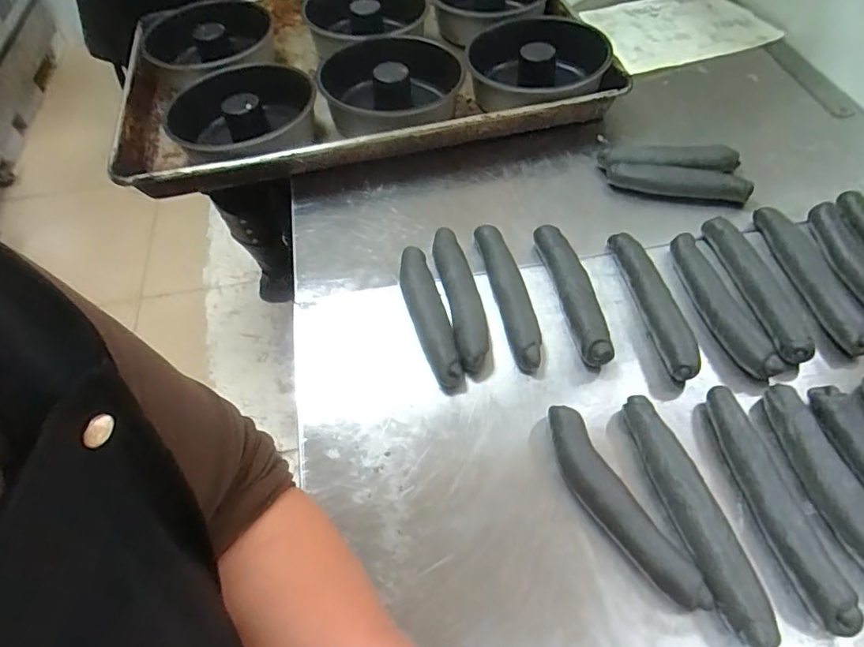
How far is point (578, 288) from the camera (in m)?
0.48
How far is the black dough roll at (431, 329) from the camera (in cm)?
48.5
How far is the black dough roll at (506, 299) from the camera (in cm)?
49.6
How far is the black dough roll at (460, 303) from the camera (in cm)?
49.7
